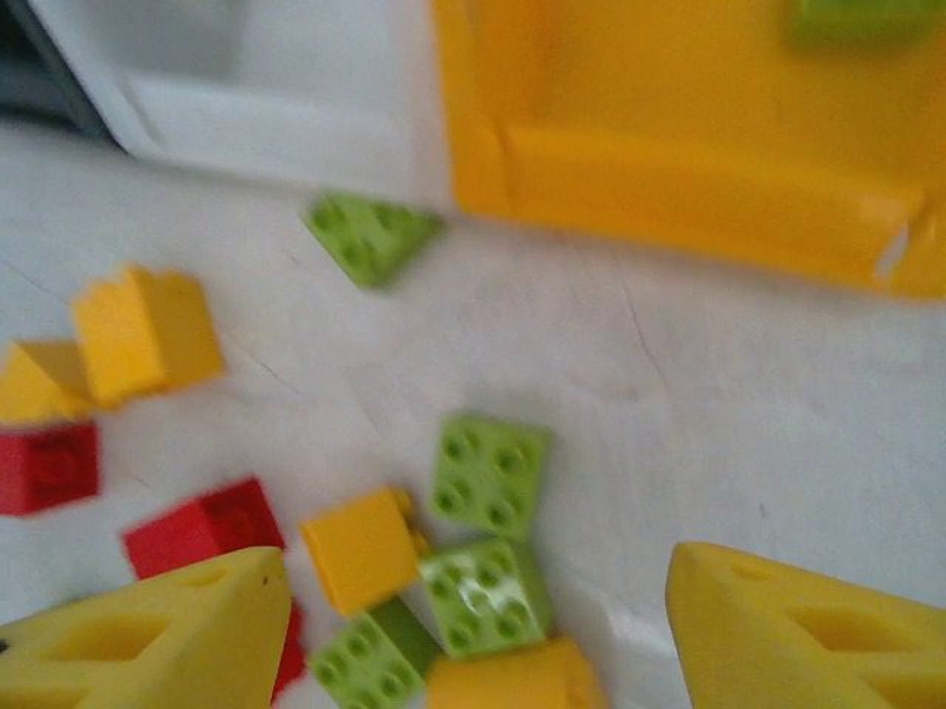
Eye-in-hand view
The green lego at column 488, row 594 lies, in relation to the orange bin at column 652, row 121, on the left side of it in the image.
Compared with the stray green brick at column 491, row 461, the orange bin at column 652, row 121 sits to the right in the photo.
